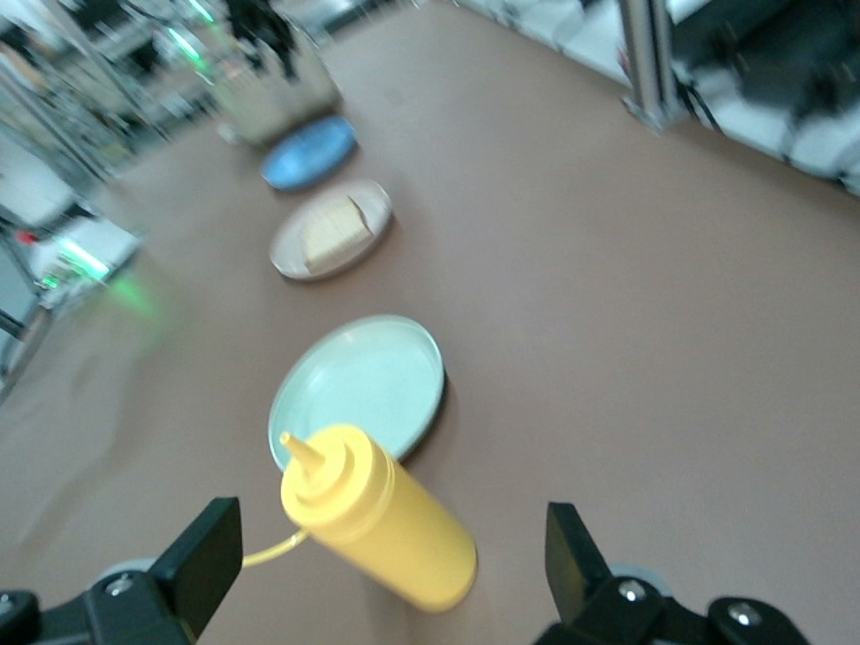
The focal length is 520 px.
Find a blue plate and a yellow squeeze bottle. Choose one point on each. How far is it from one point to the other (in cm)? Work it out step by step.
Blue plate: pixel (312, 153), depth ~ 105.6 cm
Yellow squeeze bottle: pixel (347, 493), depth ~ 27.3 cm
Difference in the image plane ~ 48.1 cm
Depth difference = 105.6 - 27.3 = 78.3 cm
Straight-line distance = sqrt(difference in the image plane**2 + depth difference**2) = sqrt(48.1**2 + 78.3**2) = 91.9 cm
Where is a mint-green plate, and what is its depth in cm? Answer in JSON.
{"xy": [371, 376], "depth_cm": 55.7}
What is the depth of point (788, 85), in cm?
55.6
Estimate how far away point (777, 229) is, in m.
0.480
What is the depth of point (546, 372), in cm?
47.9
